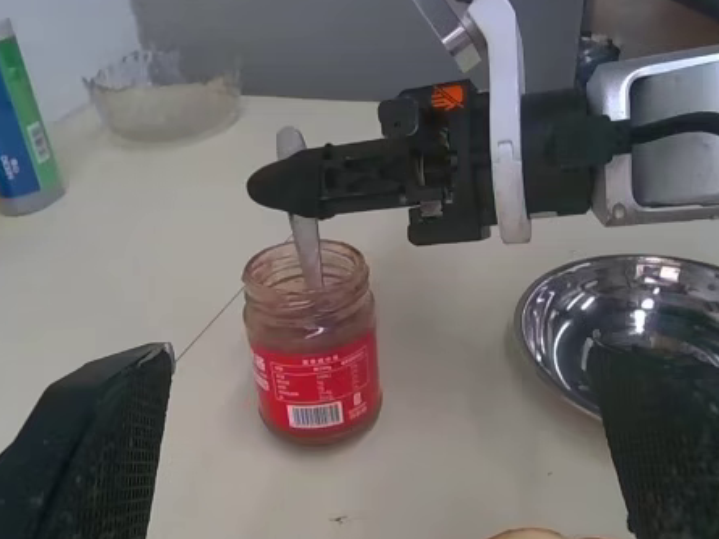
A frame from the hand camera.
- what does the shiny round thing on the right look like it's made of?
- It looks like it's made of polished metal.
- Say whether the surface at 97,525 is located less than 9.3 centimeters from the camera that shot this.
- yes
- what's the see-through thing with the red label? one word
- Jar
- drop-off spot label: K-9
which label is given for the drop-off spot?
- The drop-off spot is labelled K-9.
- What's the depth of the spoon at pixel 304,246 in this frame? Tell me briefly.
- The spoon at pixel 304,246 is at a depth of 26.3 centimeters.
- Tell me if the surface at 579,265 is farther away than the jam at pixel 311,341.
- yes
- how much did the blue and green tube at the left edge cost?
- The photo doesn't show what it cost, so I can't tell.
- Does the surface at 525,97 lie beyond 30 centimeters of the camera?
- no
